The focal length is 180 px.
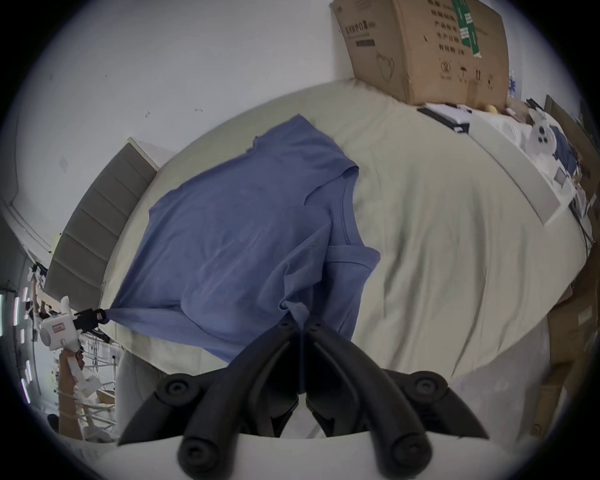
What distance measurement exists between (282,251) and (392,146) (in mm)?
285

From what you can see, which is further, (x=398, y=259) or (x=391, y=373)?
(x=398, y=259)

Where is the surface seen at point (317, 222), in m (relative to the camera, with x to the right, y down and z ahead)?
(0.024, -0.024, 0.233)

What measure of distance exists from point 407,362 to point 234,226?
1.012 feet

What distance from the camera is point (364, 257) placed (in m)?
0.191

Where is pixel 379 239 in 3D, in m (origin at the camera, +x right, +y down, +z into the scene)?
(0.098, -0.001, 0.203)

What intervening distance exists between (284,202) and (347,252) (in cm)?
13.5

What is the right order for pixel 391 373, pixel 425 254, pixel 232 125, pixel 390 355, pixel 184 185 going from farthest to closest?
pixel 232 125 > pixel 184 185 > pixel 425 254 > pixel 390 355 > pixel 391 373

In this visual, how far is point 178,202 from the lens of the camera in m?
0.429

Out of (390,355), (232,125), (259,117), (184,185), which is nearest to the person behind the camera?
(390,355)

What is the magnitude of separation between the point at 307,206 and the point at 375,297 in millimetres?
156

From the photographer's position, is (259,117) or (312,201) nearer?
(312,201)

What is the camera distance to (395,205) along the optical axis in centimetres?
21.9

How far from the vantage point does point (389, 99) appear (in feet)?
1.344

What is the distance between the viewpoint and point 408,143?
0.895 feet

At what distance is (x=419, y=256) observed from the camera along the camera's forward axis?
0.574 ft

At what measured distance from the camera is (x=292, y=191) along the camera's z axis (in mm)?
284

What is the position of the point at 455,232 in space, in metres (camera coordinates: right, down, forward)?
(0.198, -0.011, 0.169)

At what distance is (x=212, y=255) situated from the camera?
0.275 meters

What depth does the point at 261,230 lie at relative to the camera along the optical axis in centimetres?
26.2

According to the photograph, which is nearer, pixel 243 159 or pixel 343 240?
pixel 343 240

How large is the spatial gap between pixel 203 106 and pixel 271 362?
1.244 metres

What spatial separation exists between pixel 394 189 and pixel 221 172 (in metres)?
0.400
